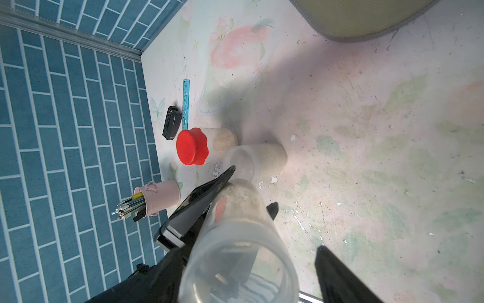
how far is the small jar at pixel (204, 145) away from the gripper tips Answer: Close to 260 millimeters.
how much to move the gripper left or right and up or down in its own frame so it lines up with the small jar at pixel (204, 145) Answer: Move the gripper 80 millimeters left and 42 millimeters down.
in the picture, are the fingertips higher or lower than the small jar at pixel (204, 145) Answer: The fingertips are lower in the picture.
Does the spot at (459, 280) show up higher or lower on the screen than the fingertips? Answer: The spot at (459, 280) is lower in the picture.
